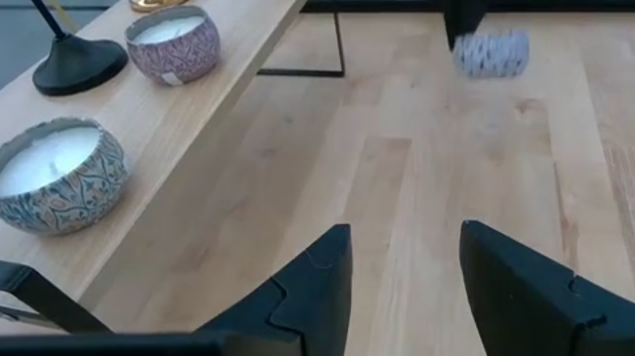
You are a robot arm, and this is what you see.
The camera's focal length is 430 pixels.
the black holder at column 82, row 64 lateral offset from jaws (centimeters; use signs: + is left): 22
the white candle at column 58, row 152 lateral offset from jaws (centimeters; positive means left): 17
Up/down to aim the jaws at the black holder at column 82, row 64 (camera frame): up
